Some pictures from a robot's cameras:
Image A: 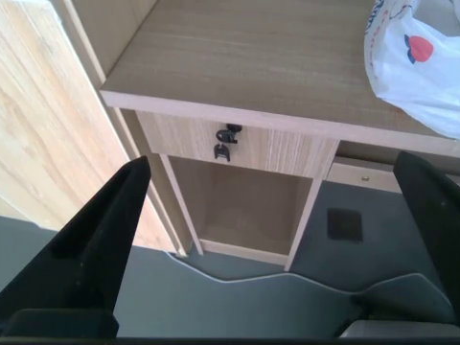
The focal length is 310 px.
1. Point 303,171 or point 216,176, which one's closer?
point 303,171
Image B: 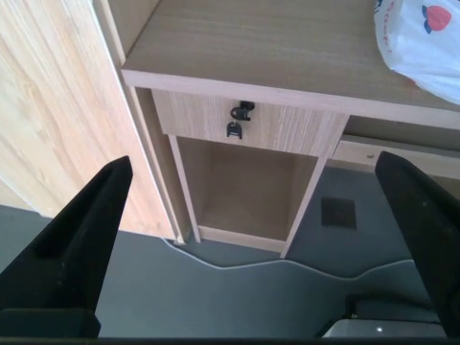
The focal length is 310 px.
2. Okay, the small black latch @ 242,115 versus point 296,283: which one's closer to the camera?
small black latch @ 242,115
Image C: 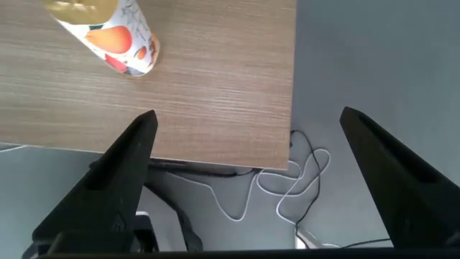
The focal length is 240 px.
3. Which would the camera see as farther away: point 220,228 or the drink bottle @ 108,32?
point 220,228
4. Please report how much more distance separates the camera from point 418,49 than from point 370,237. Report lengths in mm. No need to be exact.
158
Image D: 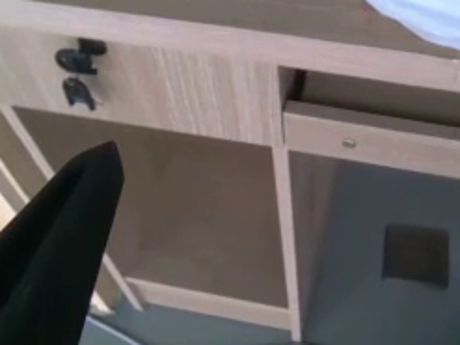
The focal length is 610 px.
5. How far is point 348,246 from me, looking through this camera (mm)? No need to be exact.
1110
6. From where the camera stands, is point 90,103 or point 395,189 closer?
point 90,103
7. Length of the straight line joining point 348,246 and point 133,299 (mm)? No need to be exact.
390
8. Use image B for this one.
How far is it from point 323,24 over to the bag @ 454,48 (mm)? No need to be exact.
209
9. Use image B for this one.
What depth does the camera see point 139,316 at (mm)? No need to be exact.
915
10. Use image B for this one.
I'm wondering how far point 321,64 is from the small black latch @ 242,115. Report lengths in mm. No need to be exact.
129
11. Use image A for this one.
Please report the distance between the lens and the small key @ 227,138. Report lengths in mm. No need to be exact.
444
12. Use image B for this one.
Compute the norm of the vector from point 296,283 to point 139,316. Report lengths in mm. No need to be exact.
479
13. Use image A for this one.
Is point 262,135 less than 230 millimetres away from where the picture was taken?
No.
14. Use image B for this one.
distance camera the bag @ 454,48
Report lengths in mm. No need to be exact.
344
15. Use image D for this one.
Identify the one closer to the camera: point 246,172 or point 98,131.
point 98,131
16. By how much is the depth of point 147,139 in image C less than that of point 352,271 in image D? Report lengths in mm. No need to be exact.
972
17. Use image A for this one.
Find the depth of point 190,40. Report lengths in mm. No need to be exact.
483
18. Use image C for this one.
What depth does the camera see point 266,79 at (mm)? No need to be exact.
340
